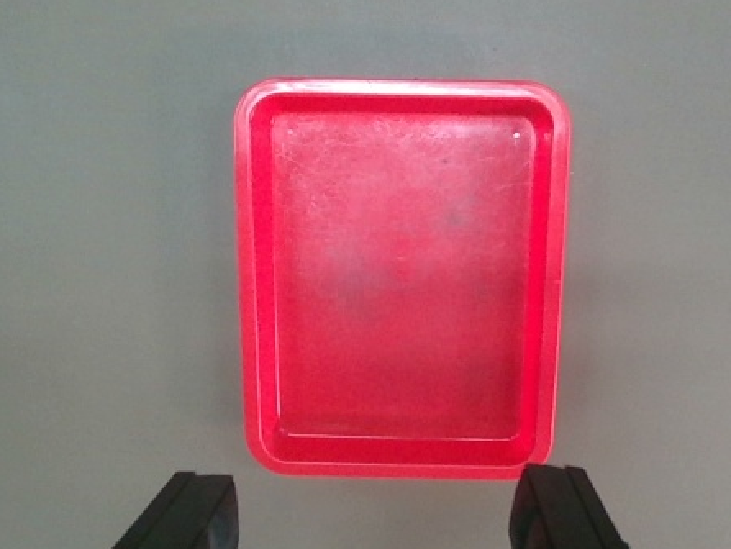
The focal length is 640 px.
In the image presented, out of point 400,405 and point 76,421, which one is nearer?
point 400,405

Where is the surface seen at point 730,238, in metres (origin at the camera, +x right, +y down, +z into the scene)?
(0.310, -0.031, 0.512)

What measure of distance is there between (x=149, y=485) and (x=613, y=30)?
57.5 cm

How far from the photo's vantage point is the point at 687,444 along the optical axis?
21.56 inches

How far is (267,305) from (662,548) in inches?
16.89

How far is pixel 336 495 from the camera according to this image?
591mm

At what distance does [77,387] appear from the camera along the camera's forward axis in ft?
1.966

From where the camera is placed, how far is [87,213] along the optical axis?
0.569m

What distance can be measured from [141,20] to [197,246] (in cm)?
18.9

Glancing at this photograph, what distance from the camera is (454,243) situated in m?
0.537

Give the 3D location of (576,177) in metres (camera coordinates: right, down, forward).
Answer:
(0.176, -0.081, 0.518)

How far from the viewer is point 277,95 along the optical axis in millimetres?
508

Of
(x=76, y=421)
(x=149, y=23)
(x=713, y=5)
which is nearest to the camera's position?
(x=713, y=5)

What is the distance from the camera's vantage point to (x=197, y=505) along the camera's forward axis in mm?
174

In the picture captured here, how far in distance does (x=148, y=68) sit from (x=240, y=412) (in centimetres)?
30.7

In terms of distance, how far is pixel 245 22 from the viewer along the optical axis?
52.6 cm

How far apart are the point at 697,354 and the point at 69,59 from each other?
23.25 inches

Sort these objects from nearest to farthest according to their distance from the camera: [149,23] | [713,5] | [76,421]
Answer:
[713,5] → [149,23] → [76,421]

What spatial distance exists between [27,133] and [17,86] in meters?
0.039

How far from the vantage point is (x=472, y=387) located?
0.557 metres

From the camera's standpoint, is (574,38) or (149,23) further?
(149,23)

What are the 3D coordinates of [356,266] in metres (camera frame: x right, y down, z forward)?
(-0.007, -0.007, 0.549)
